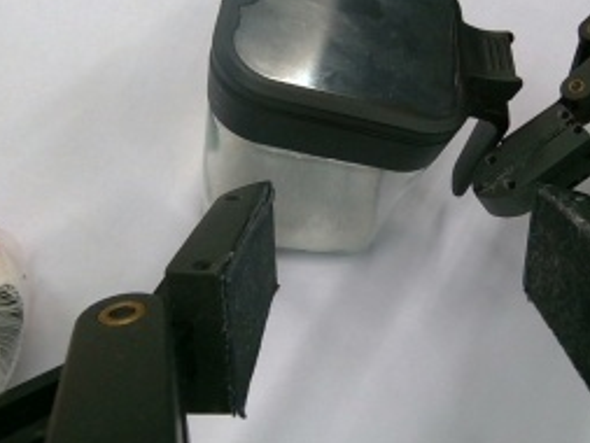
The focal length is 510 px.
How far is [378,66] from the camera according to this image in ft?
0.474

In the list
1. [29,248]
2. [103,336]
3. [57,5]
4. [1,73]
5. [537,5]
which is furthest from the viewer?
[537,5]

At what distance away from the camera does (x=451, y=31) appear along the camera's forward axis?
158 mm

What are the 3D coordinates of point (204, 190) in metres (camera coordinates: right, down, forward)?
(-0.036, -0.013, 0.210)

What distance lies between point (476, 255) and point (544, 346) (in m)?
0.047

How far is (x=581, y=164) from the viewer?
0.154 metres

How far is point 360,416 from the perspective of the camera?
0.585 feet

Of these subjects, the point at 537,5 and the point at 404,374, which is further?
the point at 537,5

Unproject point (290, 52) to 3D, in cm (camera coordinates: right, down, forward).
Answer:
(-0.1, -4.7, 14.0)

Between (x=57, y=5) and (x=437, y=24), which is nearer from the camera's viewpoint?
(x=437, y=24)

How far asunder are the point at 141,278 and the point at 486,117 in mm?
134

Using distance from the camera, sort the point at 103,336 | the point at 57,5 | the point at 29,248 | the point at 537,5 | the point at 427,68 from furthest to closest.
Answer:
the point at 537,5 → the point at 57,5 → the point at 29,248 → the point at 427,68 → the point at 103,336

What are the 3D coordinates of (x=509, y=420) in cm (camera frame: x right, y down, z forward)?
(8.2, 7.7, 18.7)

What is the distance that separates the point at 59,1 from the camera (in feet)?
0.799

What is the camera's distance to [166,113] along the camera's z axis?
8.85 inches

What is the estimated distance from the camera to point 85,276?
0.609 feet

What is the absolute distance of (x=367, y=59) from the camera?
0.145m

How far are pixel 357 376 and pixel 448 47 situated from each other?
0.388 feet

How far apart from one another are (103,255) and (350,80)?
0.110 m

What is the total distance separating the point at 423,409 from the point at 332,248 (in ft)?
0.227

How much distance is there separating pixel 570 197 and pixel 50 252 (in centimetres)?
16.9

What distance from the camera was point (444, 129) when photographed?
14.1 centimetres
